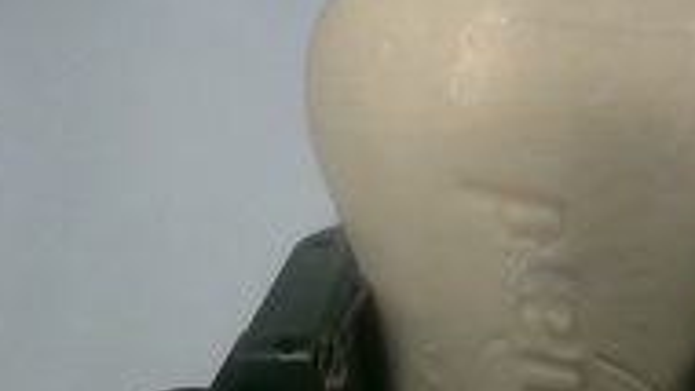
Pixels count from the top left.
Input: Depth-wise, which is further back, the spot at pixel (x=294, y=177) or the soap bar at (x=561, y=268)?
a. the soap bar at (x=561, y=268) b. the spot at pixel (x=294, y=177)
Output: b.
Input: How far is the spot at pixel (x=265, y=5) from me, looking through this camera?
a. 16 inches b. 3 inches c. 9 inches d. 6 inches
Output: c.
Input: Need depth of the spot at pixel (x=671, y=352) from the camera.
a. 5 inches b. 3 inches
Output: b.
Input: How far into the scene is the spot at pixel (x=678, y=93), counting from the camera? [inches] Round it.
Output: 2 inches
